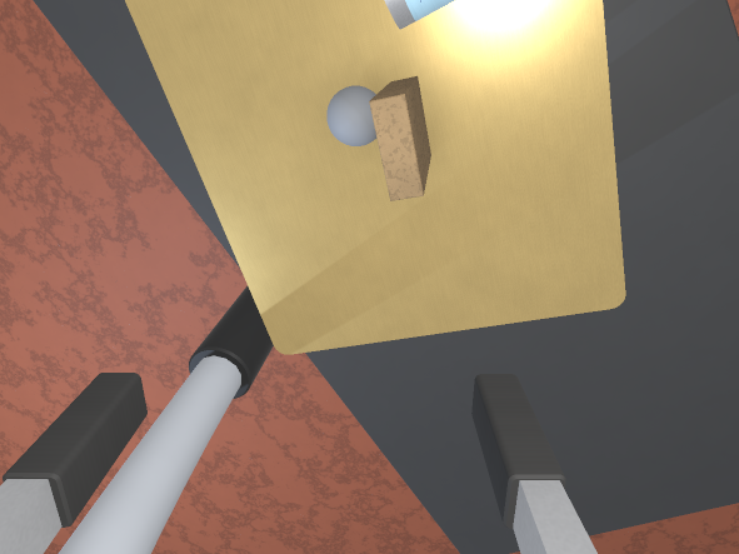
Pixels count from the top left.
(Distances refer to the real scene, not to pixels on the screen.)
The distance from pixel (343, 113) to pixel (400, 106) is 100 millimeters.
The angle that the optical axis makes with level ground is 60°.
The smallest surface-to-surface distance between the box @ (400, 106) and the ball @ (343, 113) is 7 millimeters.
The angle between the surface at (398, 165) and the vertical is 90°.
